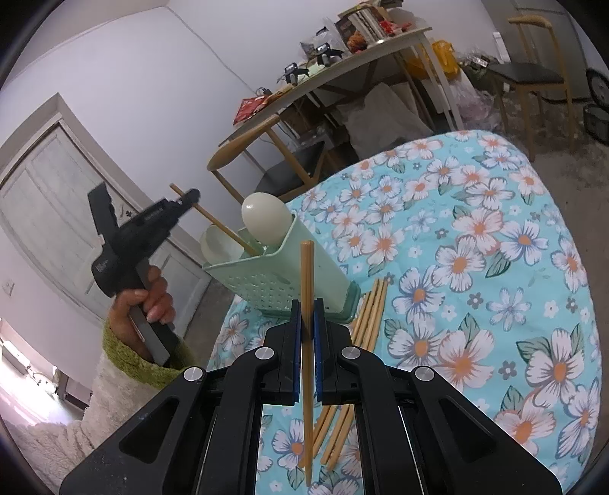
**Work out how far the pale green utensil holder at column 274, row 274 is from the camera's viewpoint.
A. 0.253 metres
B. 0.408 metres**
A.

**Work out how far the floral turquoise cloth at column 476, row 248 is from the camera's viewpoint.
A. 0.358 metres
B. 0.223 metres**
B.

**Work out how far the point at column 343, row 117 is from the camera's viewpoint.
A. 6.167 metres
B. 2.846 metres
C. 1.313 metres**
C.

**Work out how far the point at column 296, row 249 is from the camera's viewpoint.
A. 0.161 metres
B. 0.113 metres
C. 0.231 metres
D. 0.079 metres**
C.

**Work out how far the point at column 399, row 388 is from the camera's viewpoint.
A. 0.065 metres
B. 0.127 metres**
A.

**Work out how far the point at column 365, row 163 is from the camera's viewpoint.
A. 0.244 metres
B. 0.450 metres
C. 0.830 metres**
B.

